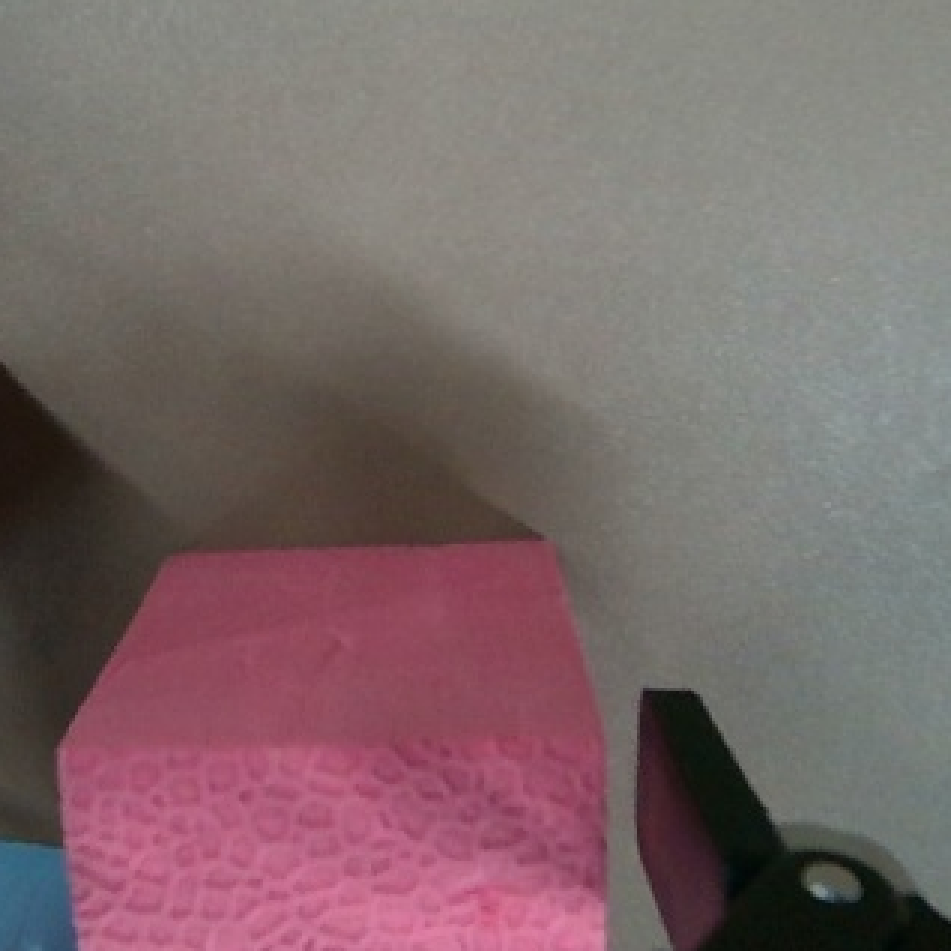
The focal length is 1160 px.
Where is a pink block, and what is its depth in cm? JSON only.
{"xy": [336, 752], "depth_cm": 12.3}
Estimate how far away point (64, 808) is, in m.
0.125
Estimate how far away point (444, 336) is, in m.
0.176
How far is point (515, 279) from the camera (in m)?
0.175
